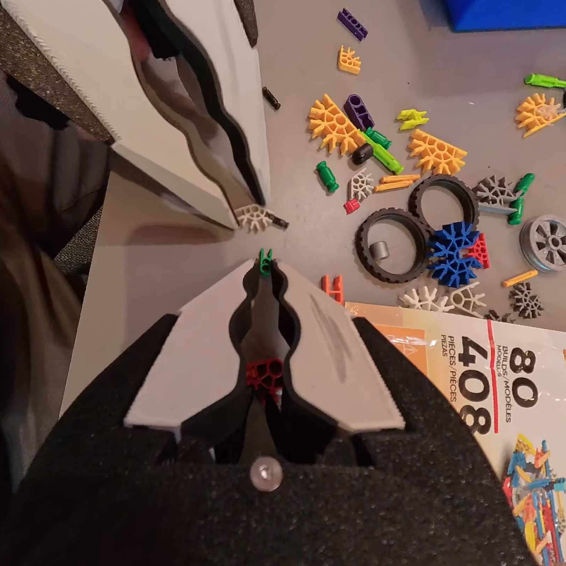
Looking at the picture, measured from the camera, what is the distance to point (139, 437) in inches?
2.28

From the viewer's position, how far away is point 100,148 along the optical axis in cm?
29.9

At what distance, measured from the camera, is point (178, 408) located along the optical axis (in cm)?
6.4

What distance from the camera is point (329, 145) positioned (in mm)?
176

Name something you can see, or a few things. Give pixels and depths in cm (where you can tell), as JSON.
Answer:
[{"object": "red connector", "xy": [265, 375], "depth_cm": 13.9}, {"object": "green clip", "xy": [264, 261]}]

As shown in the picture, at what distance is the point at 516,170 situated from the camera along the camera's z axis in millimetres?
206

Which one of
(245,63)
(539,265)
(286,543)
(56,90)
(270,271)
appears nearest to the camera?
(286,543)

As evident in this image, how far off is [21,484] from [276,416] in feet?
0.34

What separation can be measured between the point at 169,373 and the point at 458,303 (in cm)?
16.7

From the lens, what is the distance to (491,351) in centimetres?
16.0

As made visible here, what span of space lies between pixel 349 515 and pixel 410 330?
120 millimetres

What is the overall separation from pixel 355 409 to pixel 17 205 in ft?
1.08

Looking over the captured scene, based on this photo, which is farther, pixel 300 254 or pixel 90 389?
pixel 300 254

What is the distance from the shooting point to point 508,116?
21.5cm

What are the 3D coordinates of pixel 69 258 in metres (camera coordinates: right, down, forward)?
(-0.263, -0.029, 0.335)

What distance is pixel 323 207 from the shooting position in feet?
0.56

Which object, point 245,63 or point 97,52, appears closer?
point 97,52

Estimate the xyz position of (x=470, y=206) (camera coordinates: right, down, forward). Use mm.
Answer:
(117, -48, 185)
